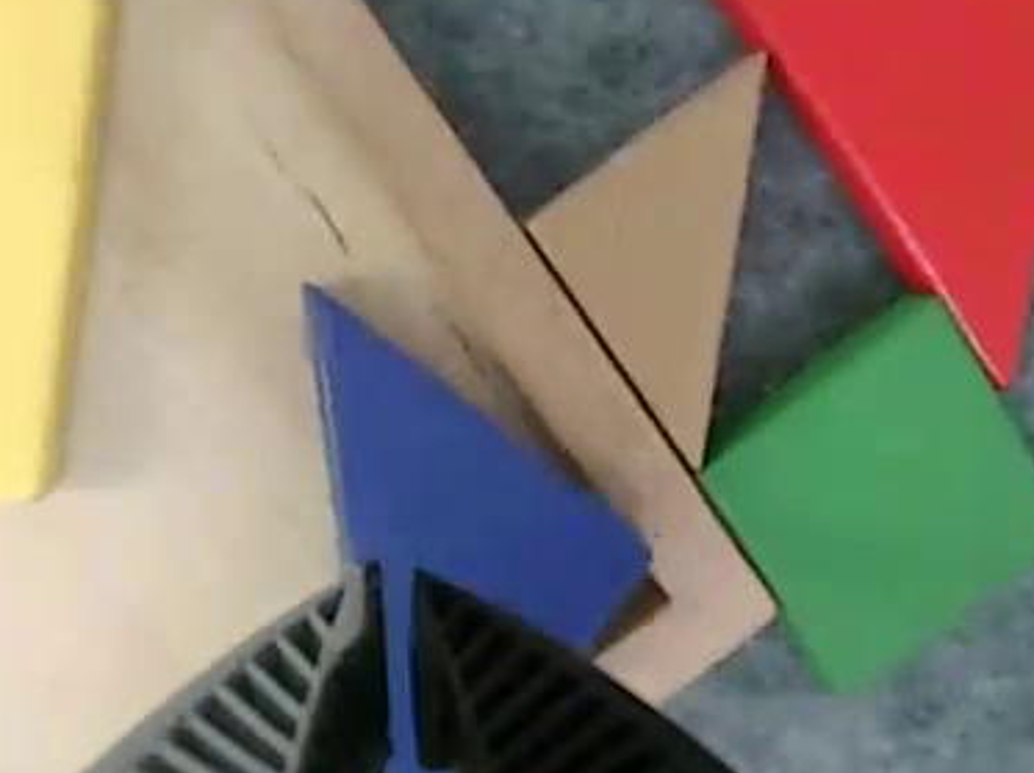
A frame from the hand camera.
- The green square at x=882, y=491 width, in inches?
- 1.4 in
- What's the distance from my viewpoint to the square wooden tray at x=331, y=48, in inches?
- 5.7 in
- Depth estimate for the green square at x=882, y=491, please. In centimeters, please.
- 15.5 cm
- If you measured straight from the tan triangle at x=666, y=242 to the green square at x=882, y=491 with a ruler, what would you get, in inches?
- 1.6 in
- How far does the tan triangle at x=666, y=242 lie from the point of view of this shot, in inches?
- 5.9 in
